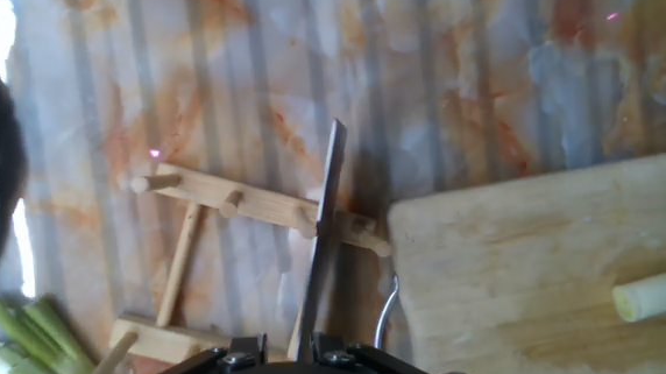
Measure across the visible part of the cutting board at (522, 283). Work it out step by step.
True size ≈ 15.9 cm
Edge pixels: (401, 283), (622, 283)
Apparent size = 622 - 401 = 221 px
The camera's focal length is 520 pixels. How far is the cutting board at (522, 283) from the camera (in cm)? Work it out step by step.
Depth = focal length * true size / apparent size = 520 * 15.9 / 221 = 37.4 cm
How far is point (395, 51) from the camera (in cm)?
37.3
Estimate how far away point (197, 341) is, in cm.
36.7
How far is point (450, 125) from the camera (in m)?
0.379
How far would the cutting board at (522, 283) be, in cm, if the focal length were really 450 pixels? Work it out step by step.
Depth = focal length * true size / apparent size = 450 * 15.9 / 221 = 32.4 cm
